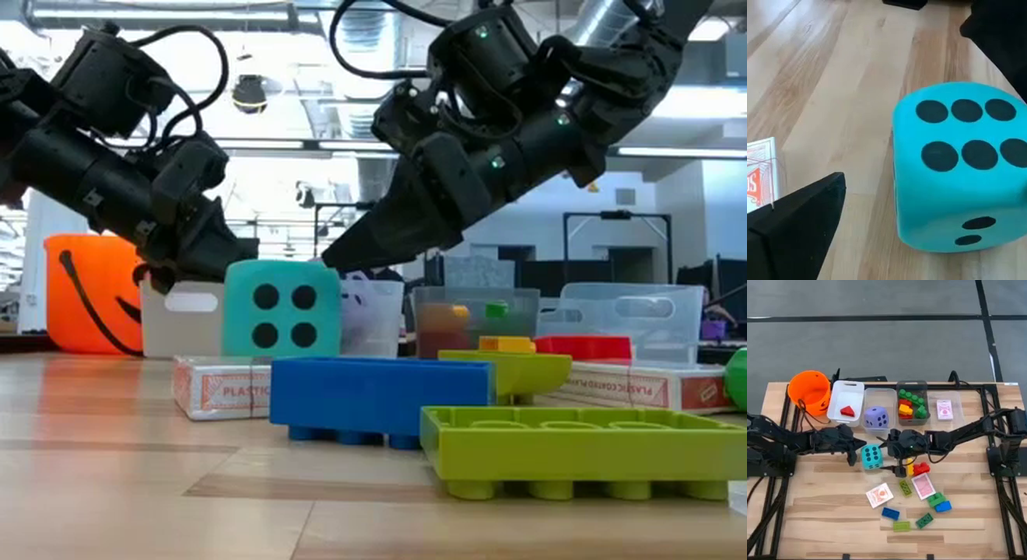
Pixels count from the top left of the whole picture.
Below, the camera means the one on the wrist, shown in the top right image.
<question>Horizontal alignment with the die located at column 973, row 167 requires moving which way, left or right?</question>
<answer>Right</answer>
